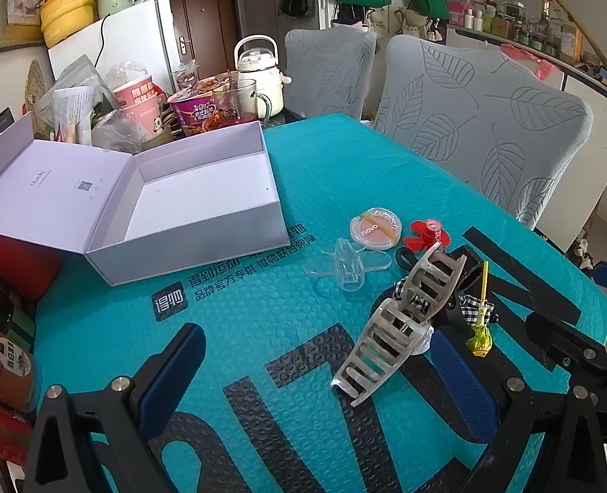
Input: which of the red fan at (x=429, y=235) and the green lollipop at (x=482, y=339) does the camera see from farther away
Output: The red fan lies farther out.
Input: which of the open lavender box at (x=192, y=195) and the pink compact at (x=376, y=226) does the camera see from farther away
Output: The open lavender box lies farther out.
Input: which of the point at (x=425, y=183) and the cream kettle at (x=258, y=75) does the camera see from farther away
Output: The cream kettle at (x=258, y=75) lies farther out.
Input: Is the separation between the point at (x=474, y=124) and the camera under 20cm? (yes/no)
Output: no
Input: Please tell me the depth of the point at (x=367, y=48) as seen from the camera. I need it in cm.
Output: The camera is 56.0cm from the point at (x=367, y=48).
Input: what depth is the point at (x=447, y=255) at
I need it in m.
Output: It's roughly 0.152m from the lens.
